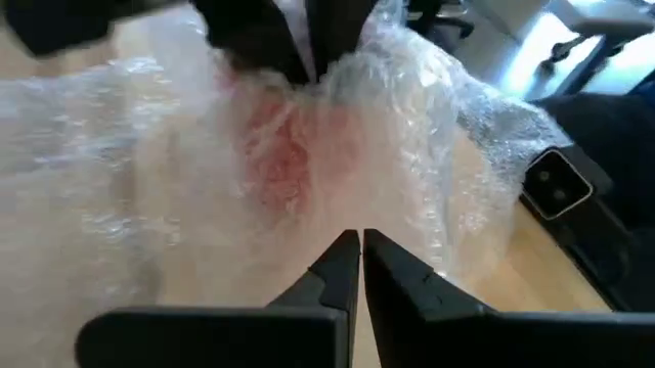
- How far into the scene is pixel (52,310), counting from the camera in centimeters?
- around 16.2 centimetres
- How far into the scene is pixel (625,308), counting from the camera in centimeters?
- around 24.0 centimetres
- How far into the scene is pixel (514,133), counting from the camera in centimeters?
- around 31.2 centimetres
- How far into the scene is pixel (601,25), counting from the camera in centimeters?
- around 61.4 centimetres
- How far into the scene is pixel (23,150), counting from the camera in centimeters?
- around 20.7 centimetres
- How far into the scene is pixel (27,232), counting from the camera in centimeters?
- around 18.0 centimetres
